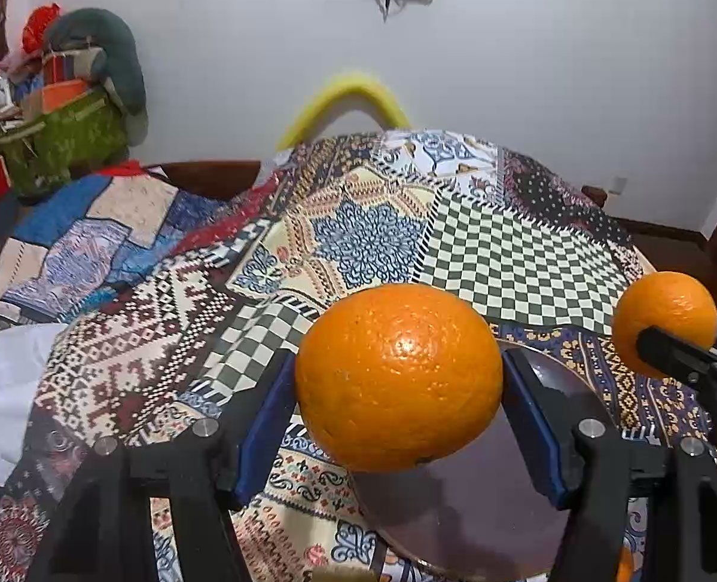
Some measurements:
Q: From the camera, how far is pixel (549, 290)? (in mm)
A: 359 millimeters.
Q: Checking: how far is pixel (425, 205) from my camera right now? (in mm)
A: 440 millimeters.
Q: what depth is pixel (448, 432) at
(in mm)
A: 95 millimeters.
Q: How far is pixel (252, 272) from me, looking through this camera? (in mm)
A: 351 millimeters.
